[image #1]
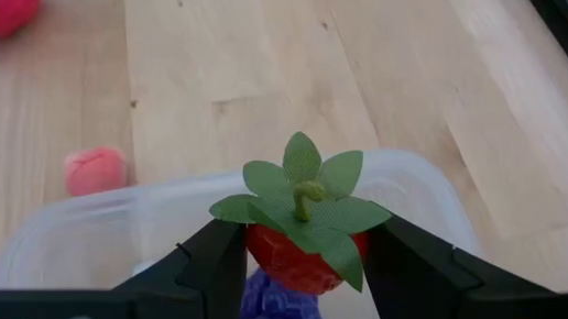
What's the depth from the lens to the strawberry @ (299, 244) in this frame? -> around 0.081 m
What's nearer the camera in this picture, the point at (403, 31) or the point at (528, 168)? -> the point at (528, 168)
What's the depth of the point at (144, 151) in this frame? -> around 0.195 m
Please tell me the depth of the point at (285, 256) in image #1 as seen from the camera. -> around 0.084 m
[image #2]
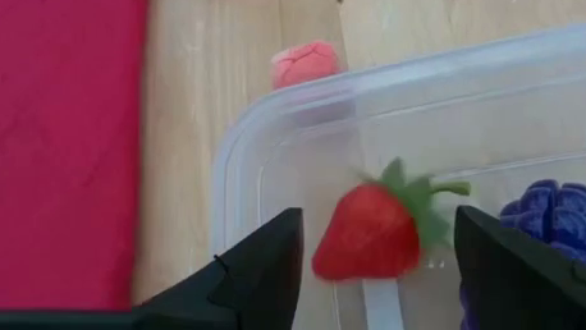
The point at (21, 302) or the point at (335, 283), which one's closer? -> the point at (335, 283)
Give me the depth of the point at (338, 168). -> around 0.165 m
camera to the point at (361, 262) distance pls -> around 0.125 m
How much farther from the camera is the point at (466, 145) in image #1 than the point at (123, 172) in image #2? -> 0.032 m
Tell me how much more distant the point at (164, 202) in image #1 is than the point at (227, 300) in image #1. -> around 0.108 m
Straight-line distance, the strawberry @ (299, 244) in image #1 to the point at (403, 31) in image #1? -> around 0.220 m
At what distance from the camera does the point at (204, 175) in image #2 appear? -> around 0.182 m
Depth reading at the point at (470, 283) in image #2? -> around 0.091 m
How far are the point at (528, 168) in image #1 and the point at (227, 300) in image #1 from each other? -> around 0.217 m
